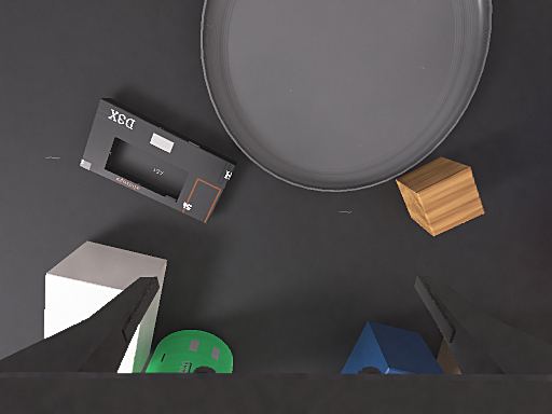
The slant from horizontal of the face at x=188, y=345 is 90°.
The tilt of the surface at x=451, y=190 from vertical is 90°.
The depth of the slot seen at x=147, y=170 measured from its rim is 1.0cm.
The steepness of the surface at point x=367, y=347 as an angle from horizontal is 90°.
